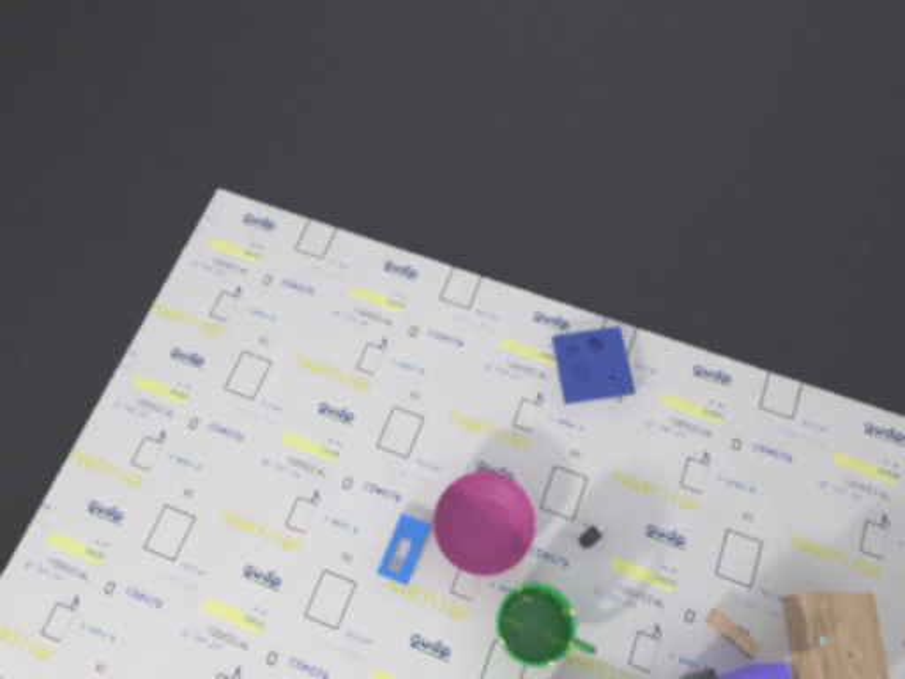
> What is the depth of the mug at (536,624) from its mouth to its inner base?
0.082 m
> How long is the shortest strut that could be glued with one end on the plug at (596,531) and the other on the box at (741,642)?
0.165 m
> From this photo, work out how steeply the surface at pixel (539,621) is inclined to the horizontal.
0°
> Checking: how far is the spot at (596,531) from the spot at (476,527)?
0.162 m
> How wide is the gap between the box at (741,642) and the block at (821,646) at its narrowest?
0.040 m
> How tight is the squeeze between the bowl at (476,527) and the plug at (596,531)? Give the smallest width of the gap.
0.062 m
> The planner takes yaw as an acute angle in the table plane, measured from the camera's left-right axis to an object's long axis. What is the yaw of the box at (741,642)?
41°
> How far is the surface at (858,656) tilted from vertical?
89°
